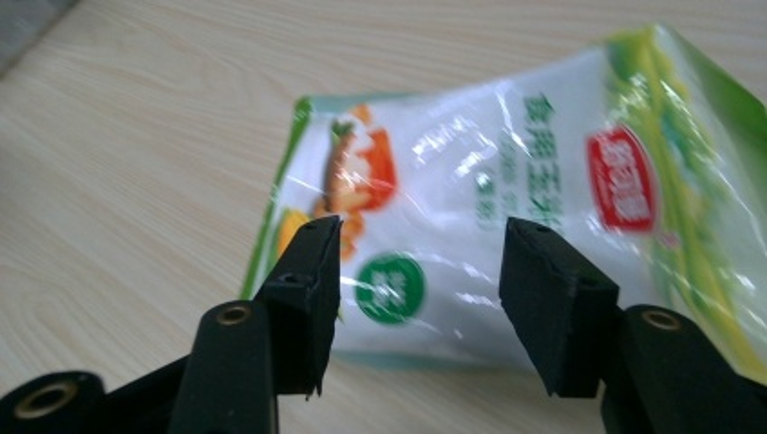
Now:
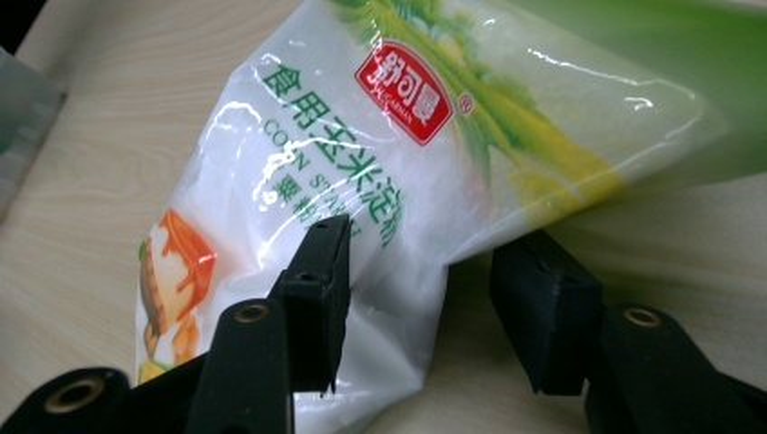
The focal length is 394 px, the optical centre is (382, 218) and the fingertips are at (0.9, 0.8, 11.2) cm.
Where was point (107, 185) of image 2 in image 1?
[162, 72]
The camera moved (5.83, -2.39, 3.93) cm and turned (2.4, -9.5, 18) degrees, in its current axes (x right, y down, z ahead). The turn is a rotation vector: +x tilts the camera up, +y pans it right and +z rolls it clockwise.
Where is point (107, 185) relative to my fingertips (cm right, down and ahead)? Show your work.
Match in image 1: (162, 72)
Lens distortion: small
With the camera's turn undone = (162, 72) rotated by (-2.4, 9.5, -18) degrees = (214, 159)
Disparity in x = 214 − 107 = 107 px
Pixels from centre = 214 − 382 = -168 px
Depth = (focal length × move right − pixels from centre × move ahead) ÷ disparity = (394 × 5.83 − (-168) × 3.93) ÷ 107 = (2297.02 − (-660.24)) ÷ 107 = 2957.26 ÷ 107 = 27.6 cm
Right of the camera ≈ -19.4 cm
Down from the camera ≈ -2.3 cm
From the fingertips = (right, down, depth) − fingertips = (-19.4, -2.3, 27.6) − (0.9, 0.8, 11.2) = (-20.3, -3.1, 16.4) cm
Between the fingers? no
